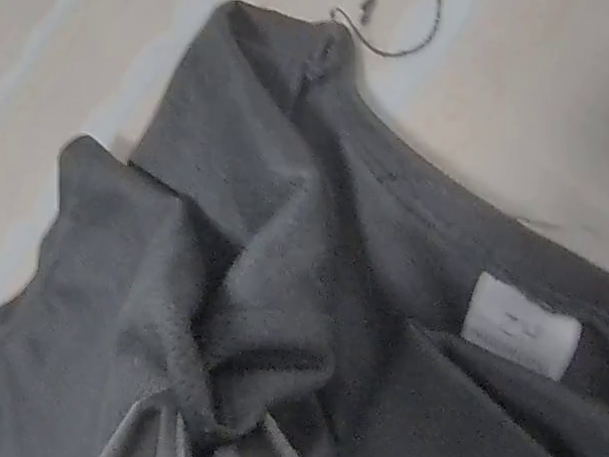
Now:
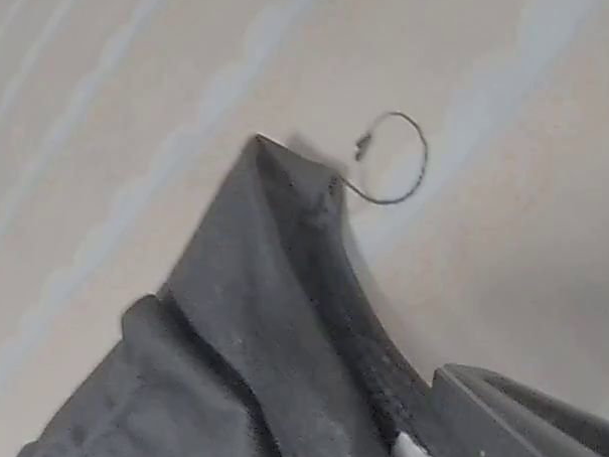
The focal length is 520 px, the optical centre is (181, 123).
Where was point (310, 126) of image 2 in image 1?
[302, 3]
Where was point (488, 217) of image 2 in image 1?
[519, 41]
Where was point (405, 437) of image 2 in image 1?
[488, 277]
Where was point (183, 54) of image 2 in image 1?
out of view
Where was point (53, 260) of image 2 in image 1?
[9, 215]
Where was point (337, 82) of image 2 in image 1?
out of view
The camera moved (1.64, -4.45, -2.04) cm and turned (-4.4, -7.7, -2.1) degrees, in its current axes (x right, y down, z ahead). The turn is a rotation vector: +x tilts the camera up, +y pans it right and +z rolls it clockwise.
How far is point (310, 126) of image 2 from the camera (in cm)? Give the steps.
In image 1: (302, 3)
Lens distortion: small
With the camera's turn undone = (302, 3) rotated by (4.4, 7.7, 2.1) degrees = (388, -40)
Shift in y = -40 − 126 = -166 px
Pixels from centre = -40 − 123 = -163 px
Depth = (focal length × move down − pixels from centre × move ahead) ÷ shift = (520 × (-4.45) − (-163) × (-2.04)) ÷ (-166) = (-2314 − 332.52) ÷ (-166) = -2646.52 ÷ (-166) = 15.9 cm
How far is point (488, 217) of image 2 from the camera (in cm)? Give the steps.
In image 1: (519, 41)
Lens distortion: too large to triangulate
Estimated depth ≈ 11.0 cm
